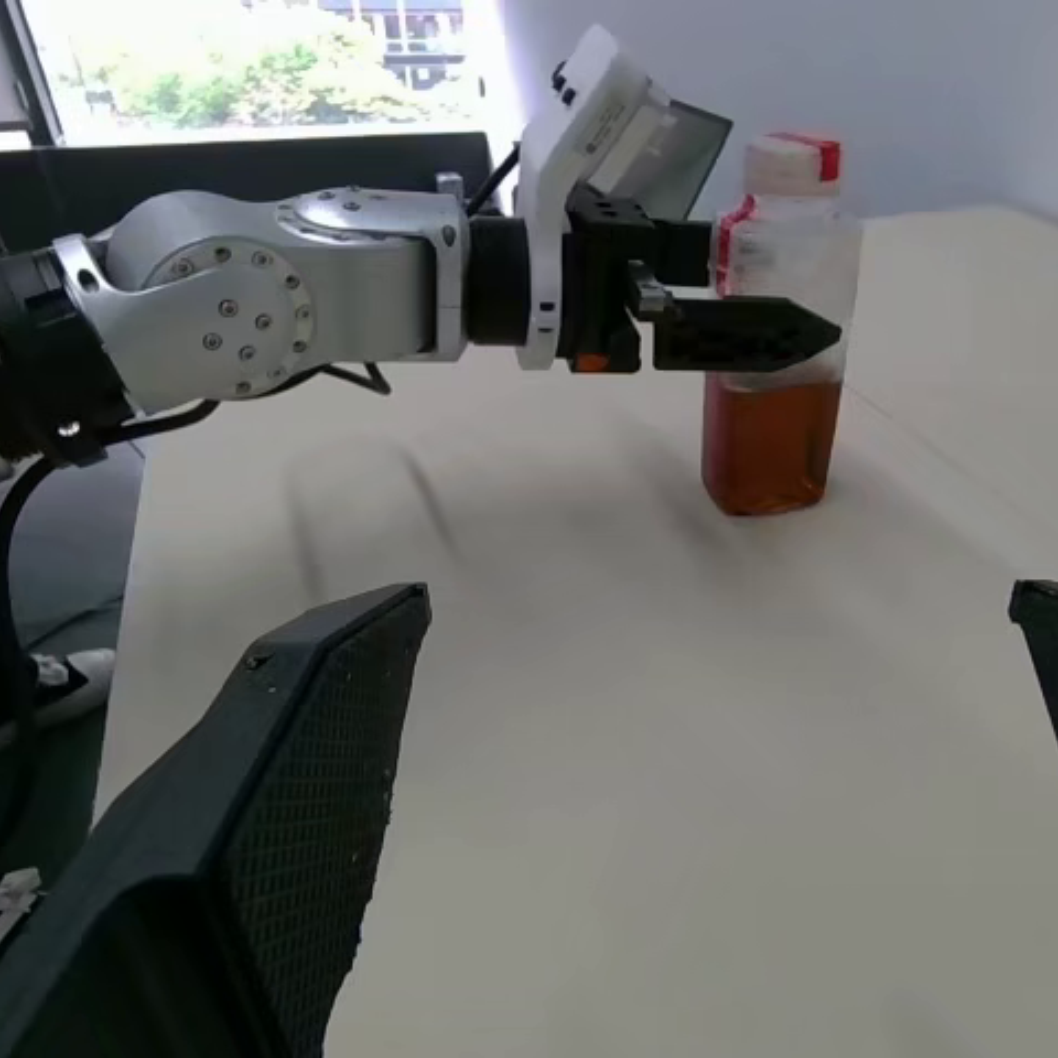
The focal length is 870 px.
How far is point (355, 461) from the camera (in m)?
0.448
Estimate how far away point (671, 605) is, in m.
0.352
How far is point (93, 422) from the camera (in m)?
0.290
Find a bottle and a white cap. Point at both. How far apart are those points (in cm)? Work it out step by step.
Bottle: pixel (790, 243), depth: about 33.6 cm
White cap: pixel (785, 164), depth: about 32.4 cm
Gap in the image plane: about 2.6 cm
Depth gap = 33.6 - 32.4 = 1.2 cm
Straight-line distance = sqrt(gap in the image plane^2 + depth gap^2) = sqrt(2.6^2 + 1.2^2) = 2.9 cm
